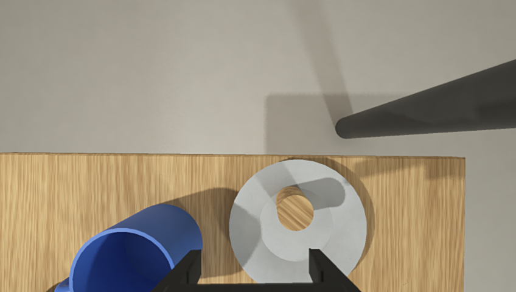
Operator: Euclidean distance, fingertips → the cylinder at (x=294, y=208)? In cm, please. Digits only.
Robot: 8.8
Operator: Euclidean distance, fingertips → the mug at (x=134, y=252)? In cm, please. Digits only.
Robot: 20.1
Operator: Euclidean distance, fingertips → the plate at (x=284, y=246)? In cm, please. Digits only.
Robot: 14.2
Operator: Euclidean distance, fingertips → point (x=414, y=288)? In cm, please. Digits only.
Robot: 23.7
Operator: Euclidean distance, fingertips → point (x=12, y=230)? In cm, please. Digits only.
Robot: 31.9
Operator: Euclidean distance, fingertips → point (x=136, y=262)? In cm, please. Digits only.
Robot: 20.3
